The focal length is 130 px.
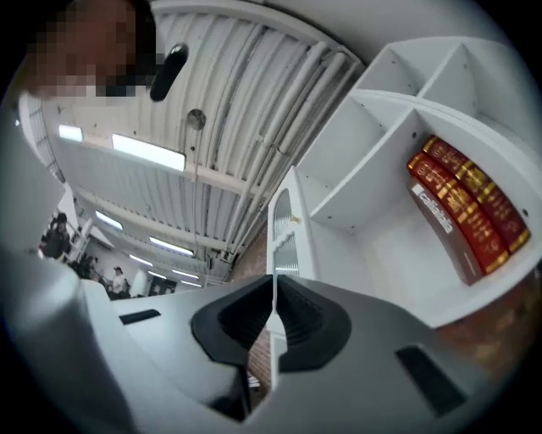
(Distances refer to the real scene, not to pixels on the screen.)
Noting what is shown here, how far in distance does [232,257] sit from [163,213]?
74.90 inches

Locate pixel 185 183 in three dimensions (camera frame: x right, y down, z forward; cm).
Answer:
(-147.4, -47.2, 182.8)

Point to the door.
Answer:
(284,228)

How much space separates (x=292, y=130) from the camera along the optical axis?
98.0 cm

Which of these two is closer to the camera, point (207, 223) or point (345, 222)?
point (345, 222)

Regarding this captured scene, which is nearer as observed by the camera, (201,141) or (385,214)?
(385,214)

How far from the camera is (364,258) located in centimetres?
38.4

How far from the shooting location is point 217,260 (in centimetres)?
334.7

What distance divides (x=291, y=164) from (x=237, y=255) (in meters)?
2.855

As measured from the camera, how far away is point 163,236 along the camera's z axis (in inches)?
113.40

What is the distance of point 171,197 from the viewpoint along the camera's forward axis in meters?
2.016

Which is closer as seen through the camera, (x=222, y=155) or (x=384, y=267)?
(x=384, y=267)

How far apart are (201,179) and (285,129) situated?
4.020ft

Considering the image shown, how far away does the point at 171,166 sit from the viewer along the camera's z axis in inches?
46.71

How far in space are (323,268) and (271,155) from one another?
1.205 meters

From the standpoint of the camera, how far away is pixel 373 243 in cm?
37.8

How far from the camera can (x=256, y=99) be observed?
108.8 centimetres

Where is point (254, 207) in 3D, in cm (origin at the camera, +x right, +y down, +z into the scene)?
(-26.5, -6.5, 165.9)
